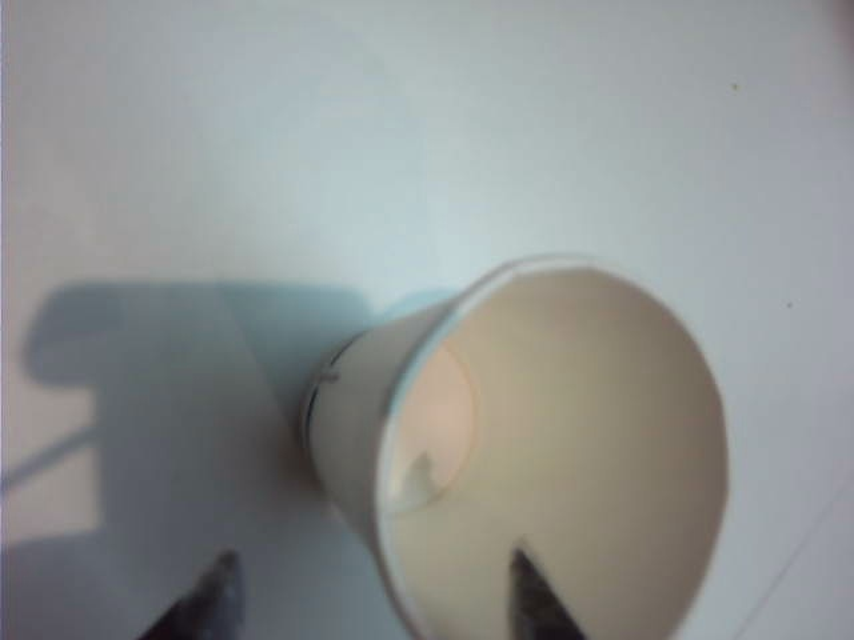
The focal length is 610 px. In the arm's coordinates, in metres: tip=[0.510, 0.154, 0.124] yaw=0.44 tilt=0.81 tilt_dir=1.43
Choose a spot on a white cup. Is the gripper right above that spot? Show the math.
White cup: at (555, 463)
Where the gripper would land: (377, 554)
Offset right in the picture: about 0.061 m
Offset up in the picture: about 0.007 m
Picture right, in the arm's axes = (cos(yaw), sin(yaw)) = (cos(0.44), sin(0.44)) = (0.905, 0.426)
Picture up, in the arm's axes = (-sin(yaw), cos(yaw)) = (-0.426, 0.905)
Move = offset right * picture right + offset up * picture up = 0.061 * (0.905, 0.426) + 0.007 * (-0.426, 0.905) = (0.052, 0.032) m
New position = tip + move = (0.510, 0.154) + (0.052, 0.032) = (0.562, 0.186) m
Length of the move = sqrt(0.052^2 + 0.032^2) = 0.061 m
Lined up (within 0.02 m)? 0.061 >= 0.02, so no
